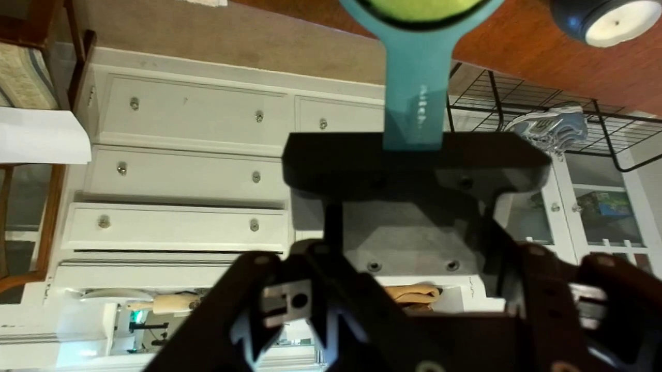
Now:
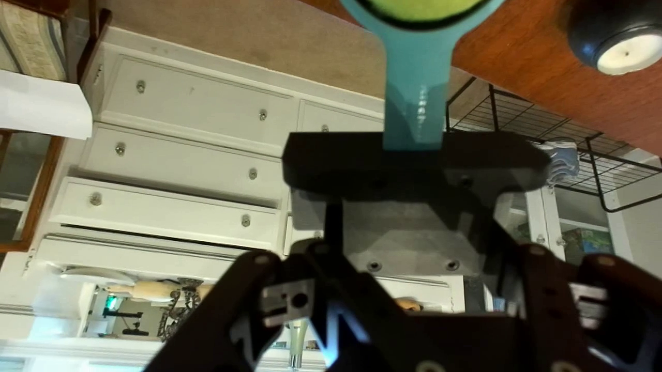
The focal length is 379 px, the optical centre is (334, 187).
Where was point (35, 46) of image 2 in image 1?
[21, 78]
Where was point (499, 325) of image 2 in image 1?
on the gripper
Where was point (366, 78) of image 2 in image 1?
[359, 66]
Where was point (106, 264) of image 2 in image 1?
[122, 284]
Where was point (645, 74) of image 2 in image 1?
[642, 37]
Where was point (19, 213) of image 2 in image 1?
[32, 243]
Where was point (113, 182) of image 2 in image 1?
[119, 203]
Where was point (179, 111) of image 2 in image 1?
[175, 123]
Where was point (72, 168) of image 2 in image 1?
[77, 193]
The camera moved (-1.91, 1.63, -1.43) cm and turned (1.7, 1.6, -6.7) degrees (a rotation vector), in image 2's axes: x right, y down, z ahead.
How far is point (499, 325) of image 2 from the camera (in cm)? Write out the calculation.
In image 1: it moves with the camera, so can't triangulate
Depth ≈ 9.2 cm
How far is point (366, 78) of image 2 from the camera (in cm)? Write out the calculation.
In image 1: (359, 66)
Lens distortion: small
Without the rotation = (359, 66) rotated by (-1.7, -1.6, 6.7) degrees = (361, 82)
Shift in x = 361 − 366 = -5 px, too small to triangulate
Depth ≈ 157.2 cm
